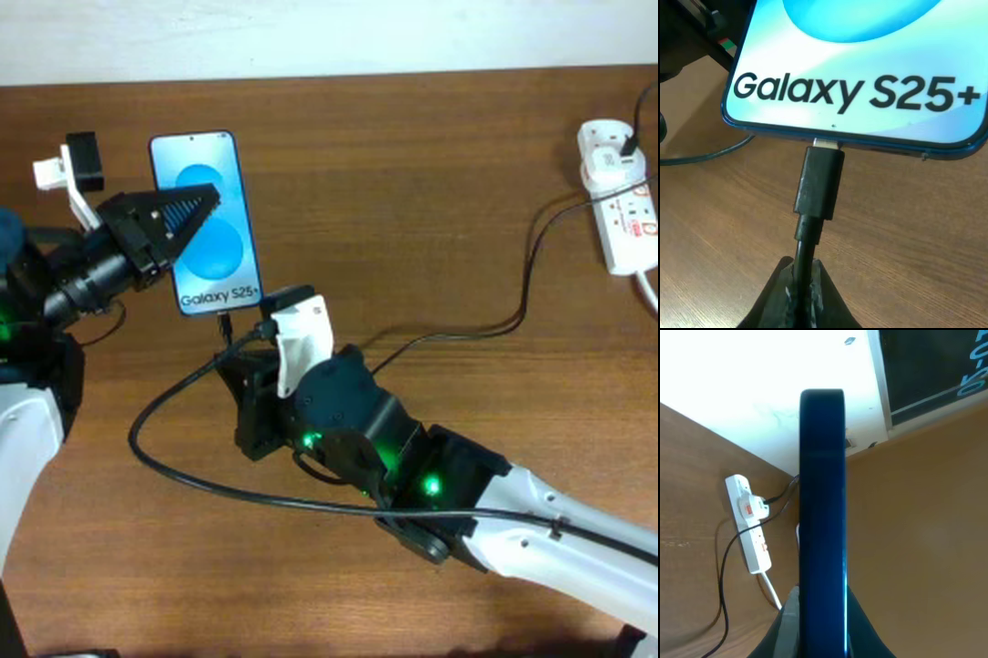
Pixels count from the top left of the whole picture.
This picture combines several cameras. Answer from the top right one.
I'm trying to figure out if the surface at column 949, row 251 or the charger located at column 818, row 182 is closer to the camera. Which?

the charger located at column 818, row 182

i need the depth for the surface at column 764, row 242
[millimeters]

391 mm

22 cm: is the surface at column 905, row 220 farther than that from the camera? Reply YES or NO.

YES

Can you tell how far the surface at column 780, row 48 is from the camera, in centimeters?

8.7 cm

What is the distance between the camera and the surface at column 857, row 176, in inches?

15.4 in

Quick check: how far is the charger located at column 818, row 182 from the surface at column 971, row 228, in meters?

0.261 m

